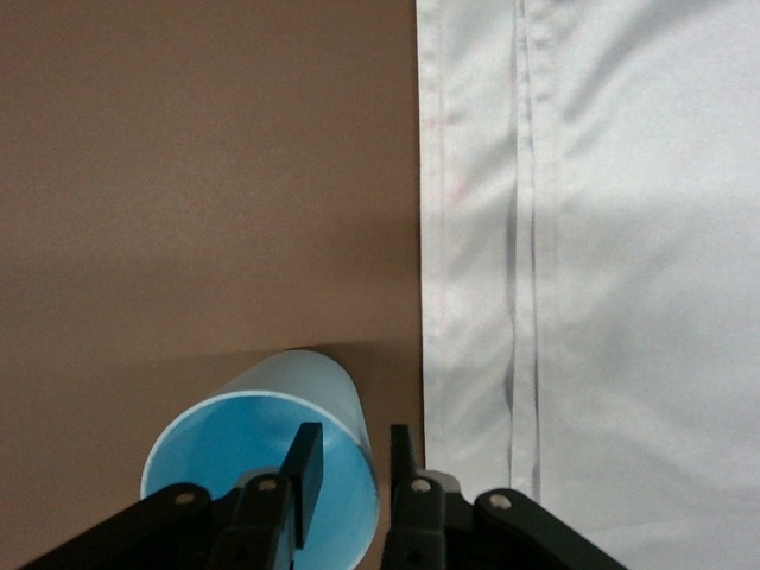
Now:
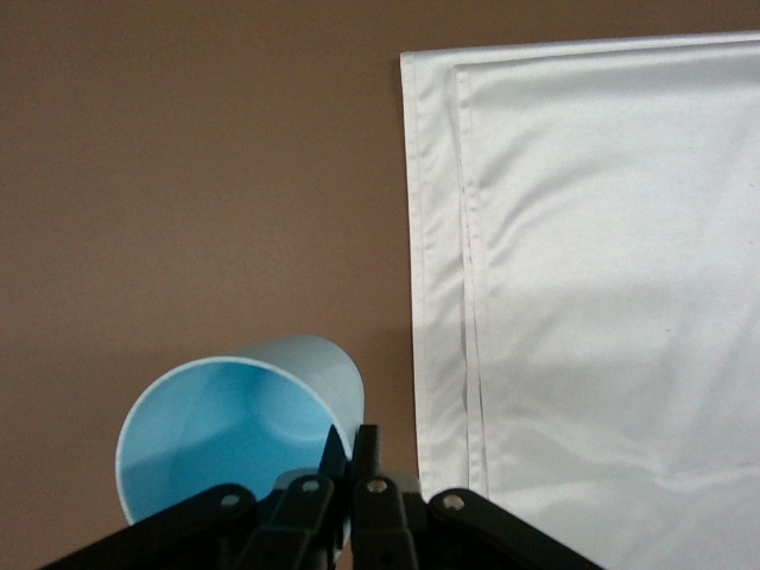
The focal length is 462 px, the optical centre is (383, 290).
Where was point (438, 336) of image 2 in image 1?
[467, 285]
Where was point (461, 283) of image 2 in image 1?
[511, 187]
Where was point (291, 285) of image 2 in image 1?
[201, 190]
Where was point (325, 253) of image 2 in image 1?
[262, 129]
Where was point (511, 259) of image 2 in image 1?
[603, 143]
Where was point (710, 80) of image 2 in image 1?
out of view
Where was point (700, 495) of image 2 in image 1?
out of view
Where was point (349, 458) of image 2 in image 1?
on the gripper
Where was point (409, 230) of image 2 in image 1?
[417, 87]
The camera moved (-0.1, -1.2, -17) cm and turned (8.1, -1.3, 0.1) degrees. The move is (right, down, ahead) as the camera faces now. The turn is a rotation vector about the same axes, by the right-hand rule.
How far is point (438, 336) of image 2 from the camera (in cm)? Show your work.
Match in image 1: (467, 285)
Lens distortion: small
With the camera's turn undone = (467, 285) rotated by (-8.1, 1.3, -0.1) degrees = (479, 351)
Disparity in x = 479 - 438 = 41 px
Pixels from centre = 479 - 383 = 96 px
Depth = (focal length * move right - pixels from centre * move ahead) / disparity = (462 * (-0.1) - 96 * (-17)) / 41 = (-46.2 - (-1632)) / 41 = 1585.8 / 41 = 38.7 cm
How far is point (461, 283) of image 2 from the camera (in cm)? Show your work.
Match in image 1: (511, 187)
Lens distortion: small
With the camera's turn undone = (511, 187) rotated by (-8.1, 1.3, -0.1) degrees = (519, 253)
Disparity in x = 519 - 461 = 58 px
Pixels from centre = 519 - 383 = 136 px
Depth = (focal length * move right - pixels from centre * move ahead) / disparity = (462 * (-0.1) - 136 * (-17)) / 58 = (-46.2 - (-2312)) / 58 = 2265.8 / 58 = 39.1 cm
